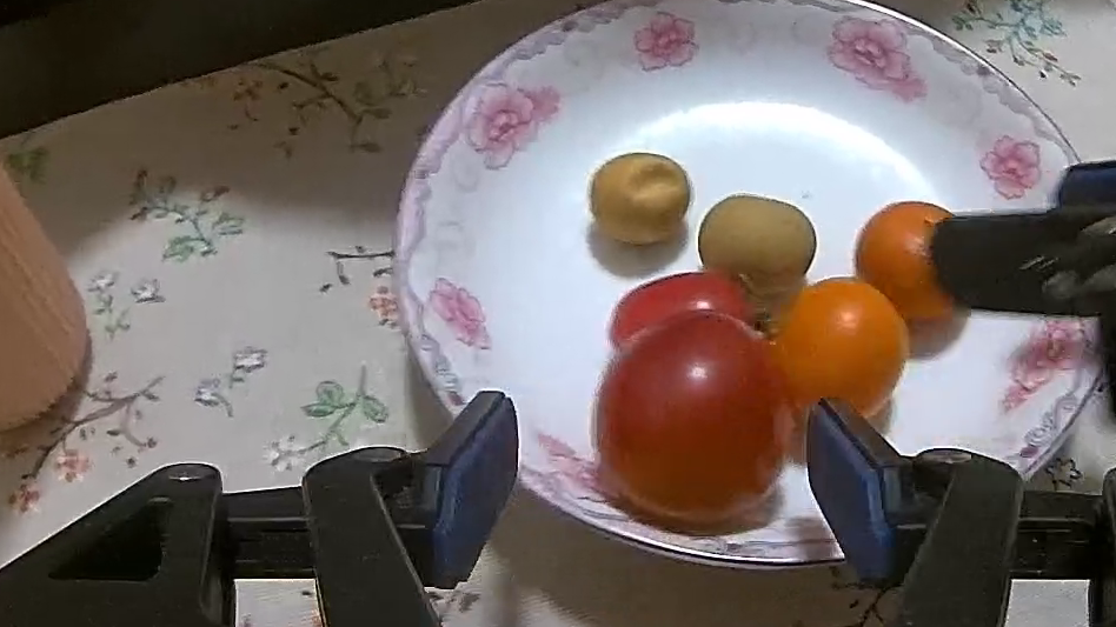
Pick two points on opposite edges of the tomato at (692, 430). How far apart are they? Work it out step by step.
Physical span: about 4.3 cm
Edge pixels: (692, 311), (692, 528)
Apparent span = 528 - 311 = 217 px
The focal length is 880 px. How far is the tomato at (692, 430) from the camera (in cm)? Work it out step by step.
Distance = focal length * physical span / apparent span = 880 * 4.3 / 217 = 17.4 cm
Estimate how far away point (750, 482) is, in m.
0.165
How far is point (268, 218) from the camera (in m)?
0.248
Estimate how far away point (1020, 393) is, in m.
0.193
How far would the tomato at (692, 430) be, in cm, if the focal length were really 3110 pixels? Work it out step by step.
Distance = focal length * physical span / apparent span = 3110 * 4.3 / 217 = 61.6 cm
